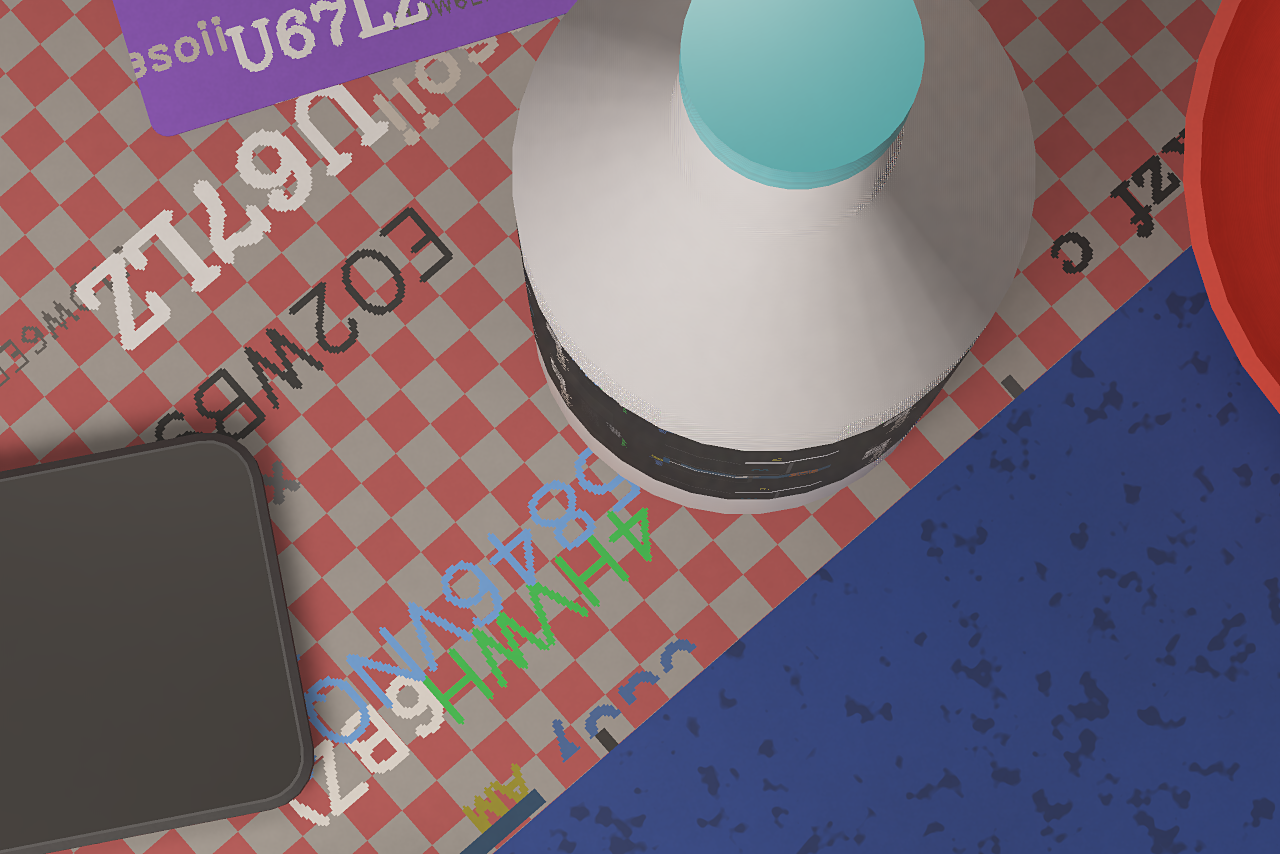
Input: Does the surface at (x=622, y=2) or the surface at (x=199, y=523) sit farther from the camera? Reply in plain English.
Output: Of the surface at (x=622, y=2) and the surface at (x=199, y=523), the more remote from the camera is the surface at (x=199, y=523).
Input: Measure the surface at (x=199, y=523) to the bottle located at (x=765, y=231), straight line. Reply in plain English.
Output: The Euclidean distance from the surface at (x=199, y=523) to the bottle located at (x=765, y=231) measures 0.254 m.
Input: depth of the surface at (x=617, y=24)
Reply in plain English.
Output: From the lens, the surface at (x=617, y=24) is about 0.736 m away.
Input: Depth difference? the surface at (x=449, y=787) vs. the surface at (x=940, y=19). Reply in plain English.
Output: In this image, the surface at (x=449, y=787) is behind the surface at (x=940, y=19) by roughly 0.195 m.
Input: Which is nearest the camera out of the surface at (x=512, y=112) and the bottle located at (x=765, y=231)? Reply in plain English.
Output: Measured from the camera, the closer of the surface at (x=512, y=112) and the bottle located at (x=765, y=231) is the bottle located at (x=765, y=231).
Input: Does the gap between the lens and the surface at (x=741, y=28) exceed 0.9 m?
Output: No.
